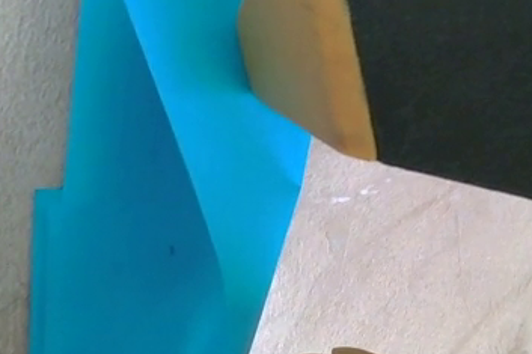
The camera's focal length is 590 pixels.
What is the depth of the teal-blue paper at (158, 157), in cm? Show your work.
Real span ≈ 4.4 cm
Opposite edges: (69, 142), (301, 181)
Span in pixels = √((301 - 69)² + (181 - 142)²) = 235 px
Depth = focal length · real span / span in pixels = 590 · 4.4 / 235 = 11.0 cm
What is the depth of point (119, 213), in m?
0.10
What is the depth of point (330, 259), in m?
0.14
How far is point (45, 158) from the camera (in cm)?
9.7
